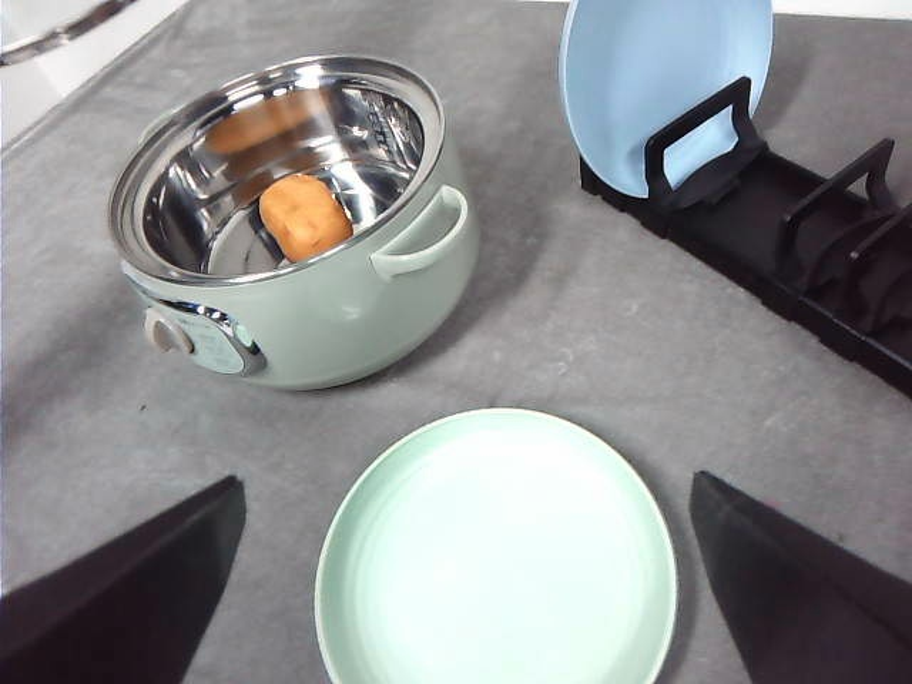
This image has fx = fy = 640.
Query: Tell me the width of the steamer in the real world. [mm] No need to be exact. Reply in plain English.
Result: About 225 mm across.
